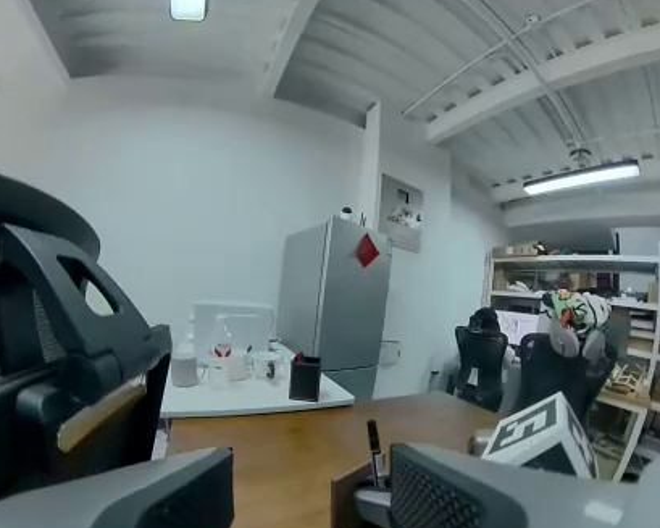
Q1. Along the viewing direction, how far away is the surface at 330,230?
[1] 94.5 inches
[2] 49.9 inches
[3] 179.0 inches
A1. 2

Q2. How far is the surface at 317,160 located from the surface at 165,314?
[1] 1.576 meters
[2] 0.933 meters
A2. 1

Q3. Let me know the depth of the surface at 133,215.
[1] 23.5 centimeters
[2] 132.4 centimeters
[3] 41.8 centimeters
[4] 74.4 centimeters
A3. 2

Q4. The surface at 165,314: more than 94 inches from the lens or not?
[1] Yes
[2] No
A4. 2

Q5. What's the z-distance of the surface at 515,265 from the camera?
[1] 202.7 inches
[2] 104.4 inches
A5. 2

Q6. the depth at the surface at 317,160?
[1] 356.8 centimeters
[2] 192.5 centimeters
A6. 2

